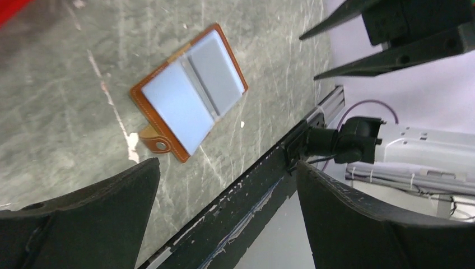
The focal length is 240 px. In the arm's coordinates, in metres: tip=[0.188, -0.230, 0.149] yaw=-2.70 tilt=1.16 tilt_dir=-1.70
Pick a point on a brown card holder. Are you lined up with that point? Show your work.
Brown card holder: pixel (157, 137)
Going straight down, the gripper lands at: (121, 152)
Offset right in the picture ≈ 0.036 m
Offset up in the picture ≈ 0.015 m
Picture right, in the arm's axes = (cos(yaw), sin(yaw)) = (cos(-2.70), sin(-2.70)) = (-0.904, -0.427)
Picture up, in the arm's axes = (-sin(yaw), cos(yaw)) = (0.427, -0.904)
Move = offset right × picture right + offset up × picture up = 0.036 × (-0.904, -0.427) + 0.015 × (0.427, -0.904) = (-0.026, -0.029) m
Goal = tip + move = (0.188, -0.230) + (-0.026, -0.029) = (0.162, -0.259) m
Distance to move = √((-0.026)² + (-0.029)²) = 0.039 m
Lined up (within 0.02 m)? 0.039 ≥ 0.02, so no
